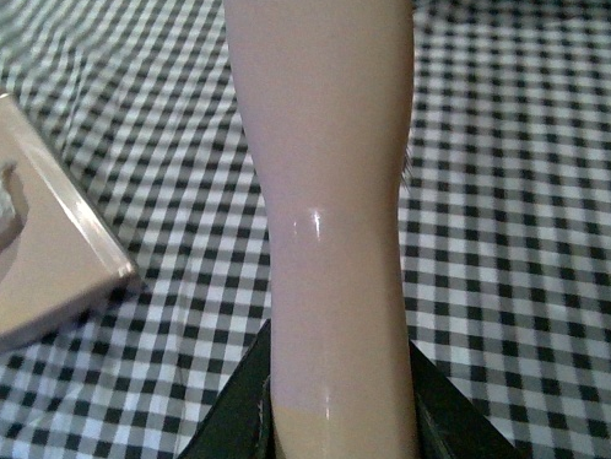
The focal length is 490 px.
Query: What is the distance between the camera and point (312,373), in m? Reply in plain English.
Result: Close to 0.074 metres.
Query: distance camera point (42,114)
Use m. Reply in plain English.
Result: Roughly 0.439 metres from the viewpoint.
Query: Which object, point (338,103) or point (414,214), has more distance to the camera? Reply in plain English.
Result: The more distant is point (414,214).
